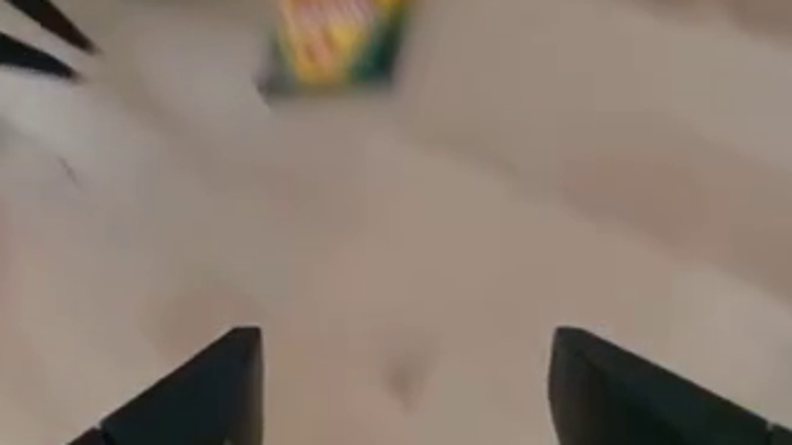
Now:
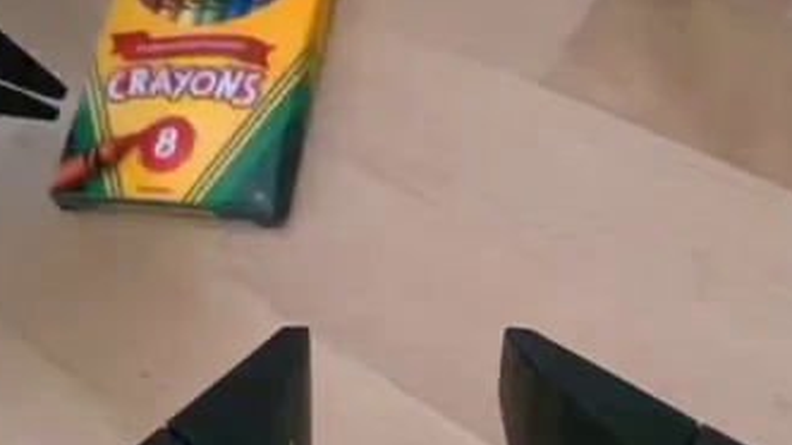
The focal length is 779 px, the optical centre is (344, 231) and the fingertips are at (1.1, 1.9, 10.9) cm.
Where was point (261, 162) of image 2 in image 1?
[374, 52]
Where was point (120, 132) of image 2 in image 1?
[295, 47]
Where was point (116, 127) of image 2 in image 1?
[292, 45]
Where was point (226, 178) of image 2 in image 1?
[354, 63]
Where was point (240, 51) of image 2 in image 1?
out of view
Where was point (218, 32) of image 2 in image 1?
out of view
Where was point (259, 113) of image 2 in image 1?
[372, 26]
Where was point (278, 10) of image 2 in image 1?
out of view
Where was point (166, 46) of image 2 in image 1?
out of view
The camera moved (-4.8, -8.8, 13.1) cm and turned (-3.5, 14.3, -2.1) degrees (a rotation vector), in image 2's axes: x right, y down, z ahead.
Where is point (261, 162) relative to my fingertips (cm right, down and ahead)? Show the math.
Match in image 1: (374, 52)
Lens distortion: small
Corrected for the turn = (374, 52) rotated by (3.5, -14.3, 2.1) degrees = (184, -6)
Parallax in y = -6 - 162 = -168 px
Pixels from centre = -6 - 231 = -237 px
Depth = (focal length · move down - pixels from centre · move ahead) / parallax = (779 · (-8.8) - (-237) · 13.1) / (-168) = (-6855.2 - (-3104.7)) / (-168) = -3750.5 / (-168) = 22.3 cm
Right of the camera = (x - centre x) · depth / focal length = (261 - 344) · 22.3 / 779 = -2.4 cm
Down from the camera = (y - centre y) · depth / focal length = (162 - 231) · 22.3 / 779 = -2.0 cm
From the fingertips = (right, down, depth) - fingertips = (-2.4, -2.0, 22.3) - (1.1, 1.9, 10.9) = (-3.5, -3.9, 11.4) cm
Is that point where the fingertips would close? no
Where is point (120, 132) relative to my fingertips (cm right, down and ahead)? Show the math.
Match in image 1: (295, 47)
Lens distortion: small
Corrected for the turn = (295, 47) rotated by (3.5, -14.3, 2.1) degrees = (98, -20)
Parallax in y = -20 - 132 = -152 px
Pixels from centre = -20 - 231 = -251 px
Depth = (focal length · move down - pixels from centre · move ahead) / parallax = (779 · (-8.8) - (-251) · 13.1) / (-152) = (-6855.2 - (-3288.1)) / (-152) = -3567.1 / (-152) = 23.5 cm
Right of the camera = (x - centre x) · depth / focal length = (120 - 344) · 23.5 / 779 = -6.8 cm
Down from the camera = (y - centre y) · depth / focal length = (132 - 231) · 23.5 / 779 = -3.0 cm
From the fingertips = (right, down, depth) - fingertips = (-6.8, -3.0, 23.5) - (1.1, 1.9, 10.9) = (-7.9, -4.9, 12.6) cm
Is that point where the fingertips would close? no
